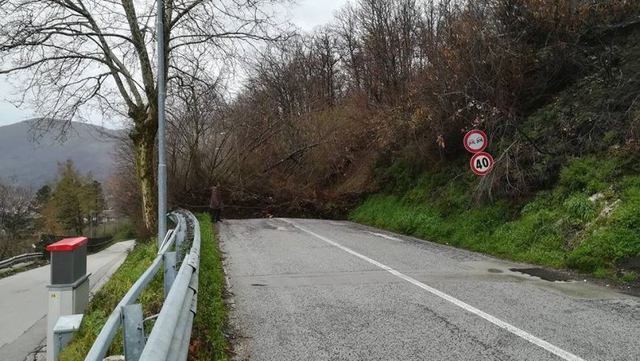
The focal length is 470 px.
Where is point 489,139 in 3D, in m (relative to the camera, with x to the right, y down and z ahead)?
(5.35, -1.29, 14.72)

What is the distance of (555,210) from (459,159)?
6441 mm

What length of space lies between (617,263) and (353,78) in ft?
83.2

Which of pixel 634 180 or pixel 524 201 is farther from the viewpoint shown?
pixel 524 201

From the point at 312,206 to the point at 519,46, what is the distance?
14.7 m

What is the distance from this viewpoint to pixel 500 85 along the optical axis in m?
14.1

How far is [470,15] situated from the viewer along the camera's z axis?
14516 mm

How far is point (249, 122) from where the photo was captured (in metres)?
28.1

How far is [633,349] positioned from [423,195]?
13738 millimetres

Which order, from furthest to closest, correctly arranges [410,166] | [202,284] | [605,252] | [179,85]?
[410,166] → [179,85] → [605,252] → [202,284]

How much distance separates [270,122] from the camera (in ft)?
94.4

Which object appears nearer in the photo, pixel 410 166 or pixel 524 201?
pixel 524 201

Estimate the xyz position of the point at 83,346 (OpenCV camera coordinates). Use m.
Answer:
(-2.80, 1.97, 5.50)

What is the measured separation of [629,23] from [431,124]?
6408mm

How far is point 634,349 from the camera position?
4.62 meters

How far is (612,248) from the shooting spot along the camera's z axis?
8.63 metres

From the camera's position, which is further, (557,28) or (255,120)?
(255,120)

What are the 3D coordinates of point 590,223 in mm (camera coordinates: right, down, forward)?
(5649, 899, 9711)

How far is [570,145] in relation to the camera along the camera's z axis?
39.4 ft

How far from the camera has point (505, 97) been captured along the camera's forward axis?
47.0 feet

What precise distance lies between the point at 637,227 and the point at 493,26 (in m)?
7.88

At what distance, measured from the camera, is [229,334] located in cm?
531

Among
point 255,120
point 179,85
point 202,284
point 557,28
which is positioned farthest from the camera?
point 255,120
